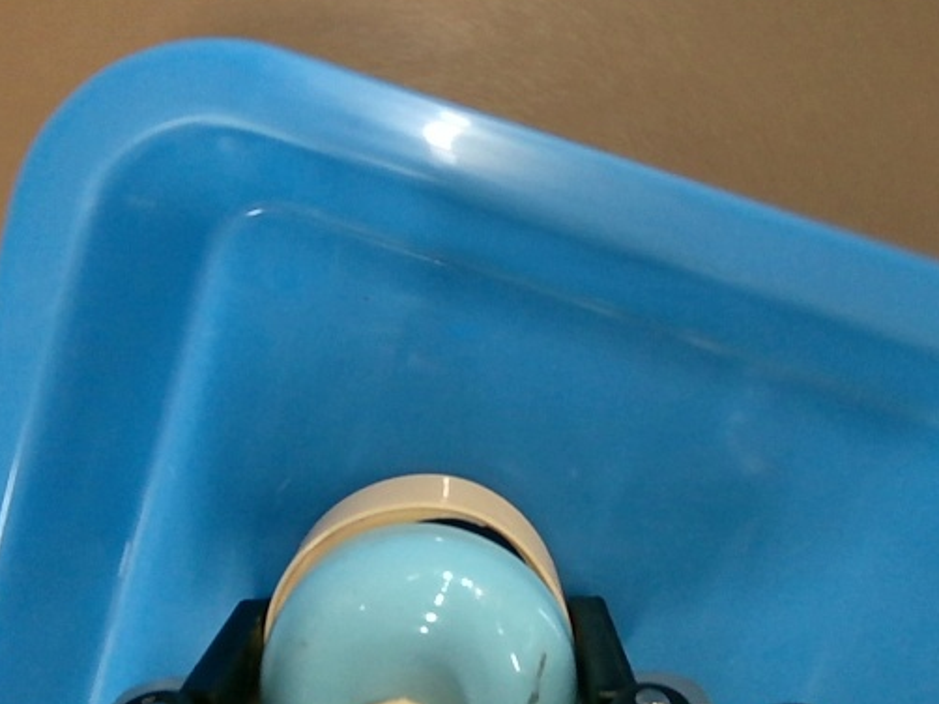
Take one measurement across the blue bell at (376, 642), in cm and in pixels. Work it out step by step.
Real size ~ 5.3 cm
Edge pixels: (264, 642), (573, 642)
Apparent size = 573 - 264 = 309 px
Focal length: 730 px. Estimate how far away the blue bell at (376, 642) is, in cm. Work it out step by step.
Distance = focal length * real size / apparent size = 730 * 5.3 / 309 = 12.5 cm
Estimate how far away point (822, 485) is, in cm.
15.1
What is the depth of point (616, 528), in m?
0.15
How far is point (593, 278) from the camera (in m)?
0.14
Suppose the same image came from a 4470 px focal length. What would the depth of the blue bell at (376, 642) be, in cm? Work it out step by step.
Distance = focal length * real size / apparent size = 4470 * 5.3 / 309 = 76.7 cm
